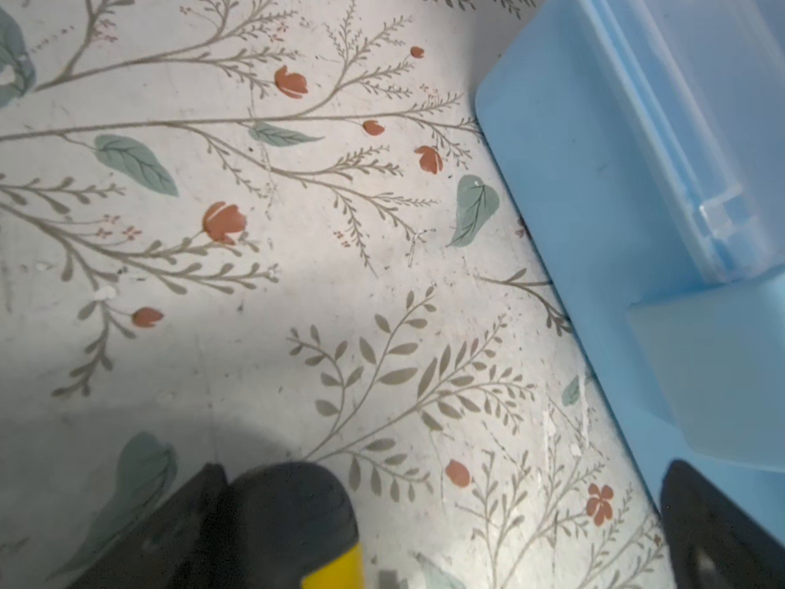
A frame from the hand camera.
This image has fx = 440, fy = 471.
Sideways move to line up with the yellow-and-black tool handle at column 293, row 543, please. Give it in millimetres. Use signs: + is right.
-31

